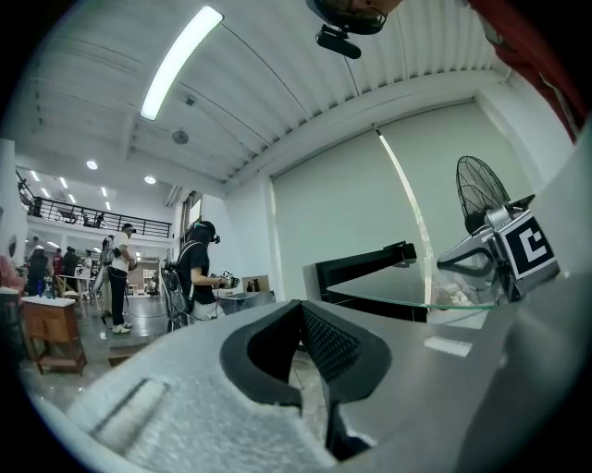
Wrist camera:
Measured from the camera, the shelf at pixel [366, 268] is 19.2 in away.
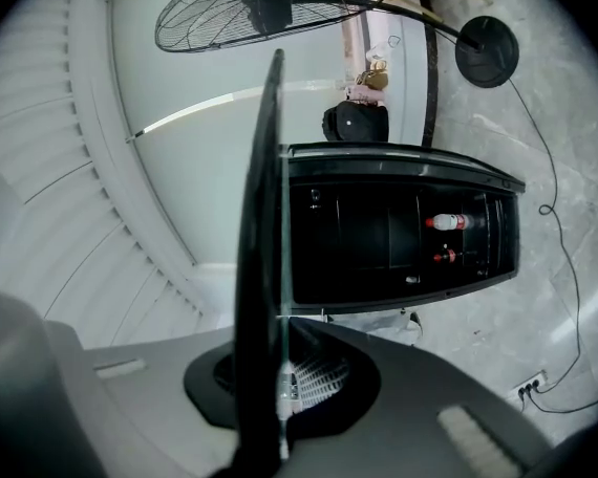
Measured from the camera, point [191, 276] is 73.3 in away.
